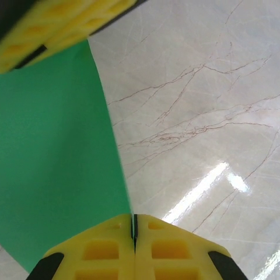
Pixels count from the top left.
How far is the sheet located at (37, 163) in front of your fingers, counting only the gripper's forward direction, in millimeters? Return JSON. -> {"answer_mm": 32}
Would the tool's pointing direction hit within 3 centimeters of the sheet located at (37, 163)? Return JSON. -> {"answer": false}
